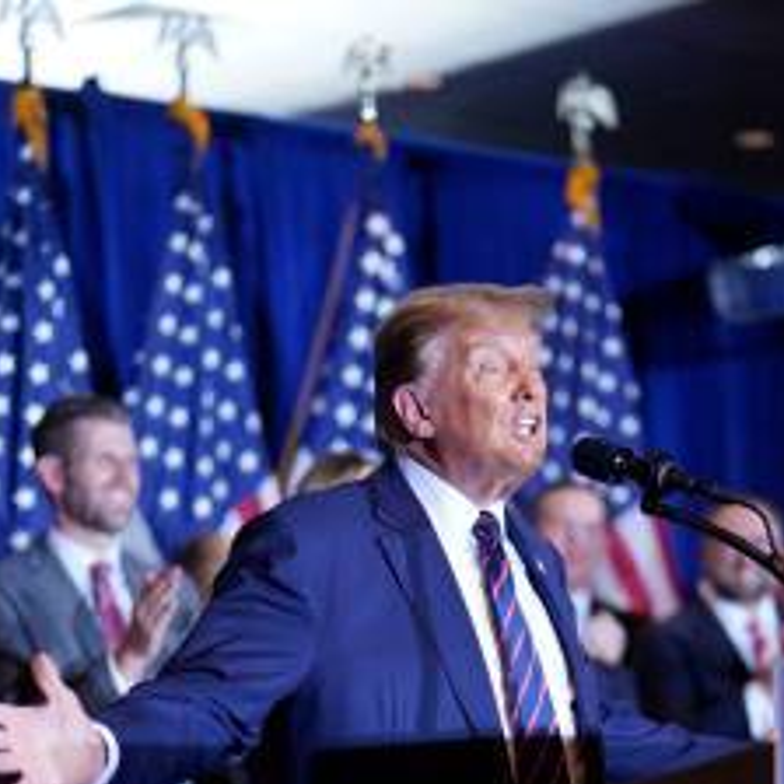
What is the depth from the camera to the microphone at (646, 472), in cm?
229.9
